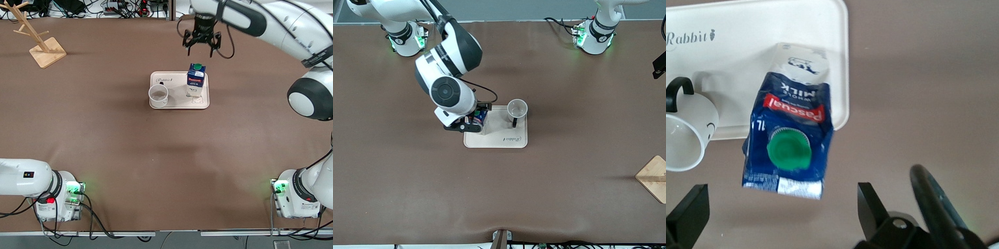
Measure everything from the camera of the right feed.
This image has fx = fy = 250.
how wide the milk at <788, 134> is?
7.4 centimetres
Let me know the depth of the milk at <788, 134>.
20.2 centimetres
